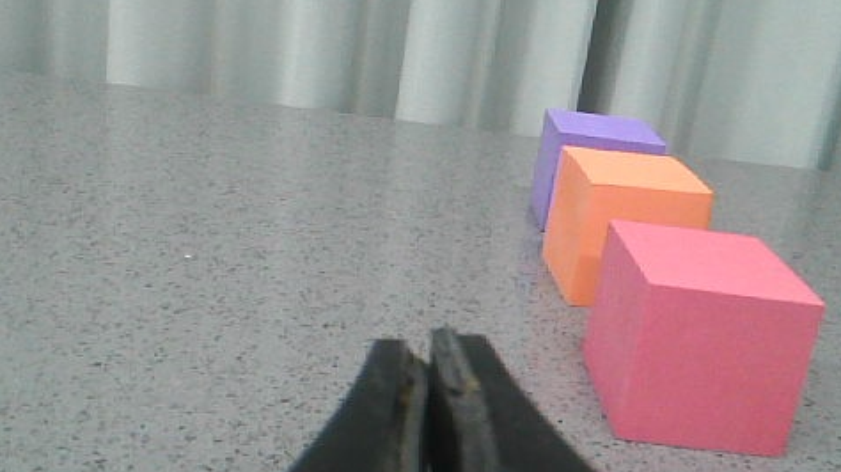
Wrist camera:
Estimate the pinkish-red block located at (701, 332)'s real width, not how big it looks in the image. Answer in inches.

3.2

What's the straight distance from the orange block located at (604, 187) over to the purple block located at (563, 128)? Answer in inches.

4.1

